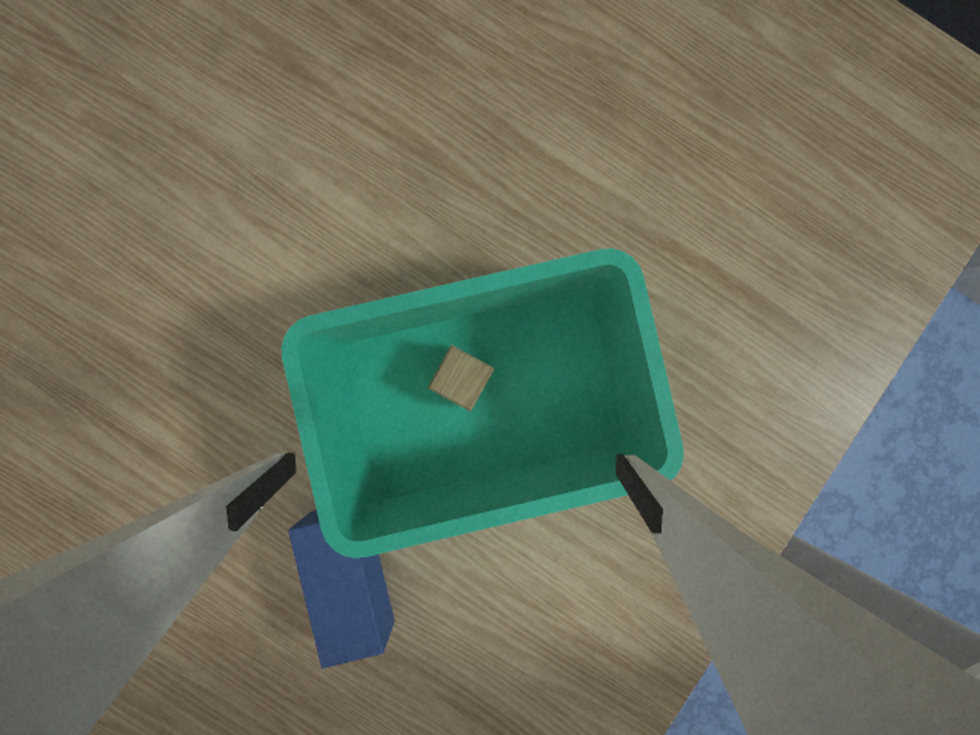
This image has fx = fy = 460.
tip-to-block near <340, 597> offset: left 0.071 m; down 0.118 m; forward 0.100 m
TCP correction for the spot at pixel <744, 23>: right 0.164 m; up 0.201 m
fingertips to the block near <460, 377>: 0.127 m
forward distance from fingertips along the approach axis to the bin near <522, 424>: 0.148 m
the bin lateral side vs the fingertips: right
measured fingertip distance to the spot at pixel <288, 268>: 0.209 m
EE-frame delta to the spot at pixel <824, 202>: right 0.213 m; up 0.093 m; forward 0.182 m
